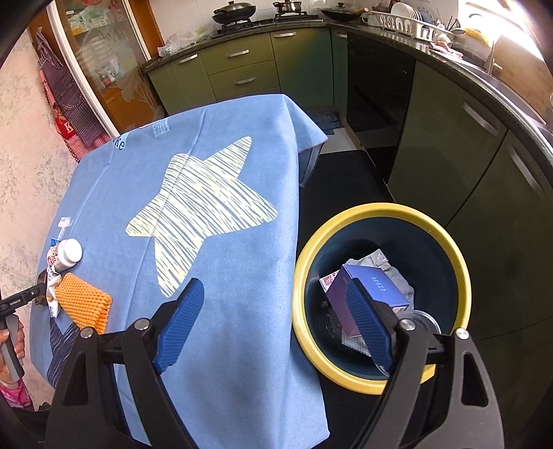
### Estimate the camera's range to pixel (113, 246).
23.7cm

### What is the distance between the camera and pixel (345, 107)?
121.5cm

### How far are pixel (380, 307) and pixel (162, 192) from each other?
29.0cm

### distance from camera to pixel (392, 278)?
28.8cm

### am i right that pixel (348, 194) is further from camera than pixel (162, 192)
Yes

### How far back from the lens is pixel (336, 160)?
120.1cm

